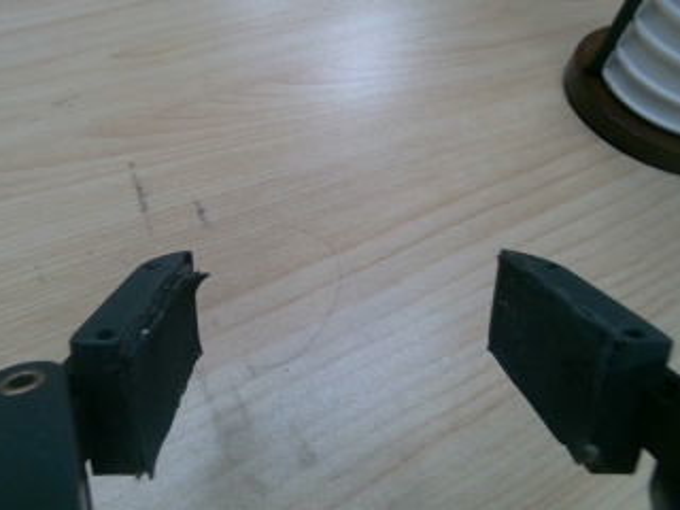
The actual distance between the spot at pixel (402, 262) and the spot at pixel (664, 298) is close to 97 mm.
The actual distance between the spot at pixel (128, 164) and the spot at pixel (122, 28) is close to 106 mm.
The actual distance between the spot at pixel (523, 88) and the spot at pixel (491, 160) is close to 60 mm.
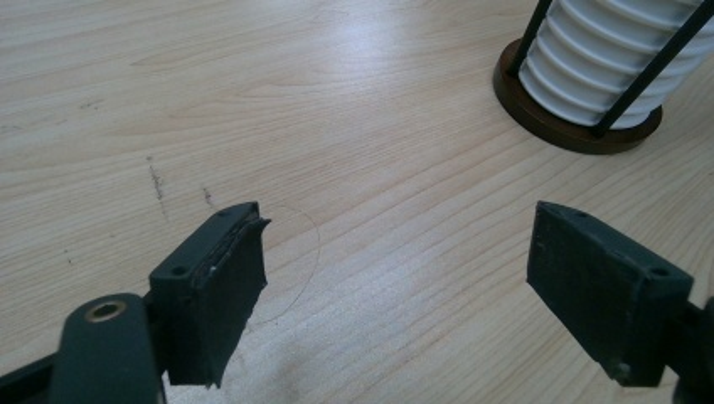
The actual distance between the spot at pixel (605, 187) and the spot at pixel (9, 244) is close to 301 mm.
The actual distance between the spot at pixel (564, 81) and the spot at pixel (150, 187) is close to 231 mm.
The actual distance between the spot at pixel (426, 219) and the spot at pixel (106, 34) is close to 244 mm.
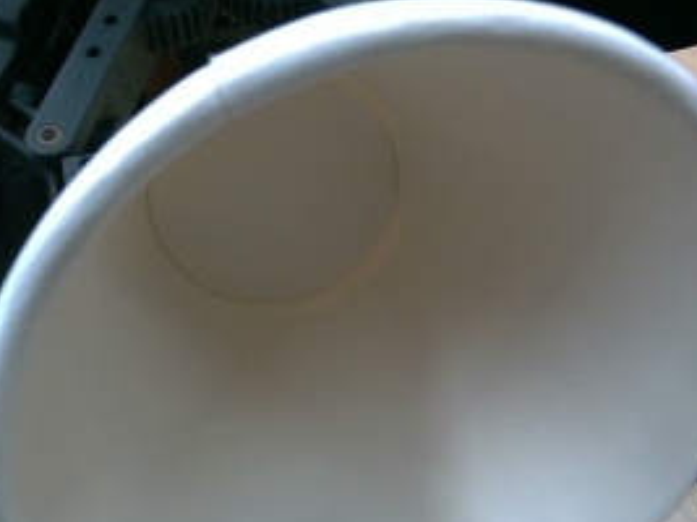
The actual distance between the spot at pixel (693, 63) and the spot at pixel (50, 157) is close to 467 mm.
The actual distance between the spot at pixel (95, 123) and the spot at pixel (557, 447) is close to 107 mm.
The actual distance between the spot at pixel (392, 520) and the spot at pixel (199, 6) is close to 125 mm.
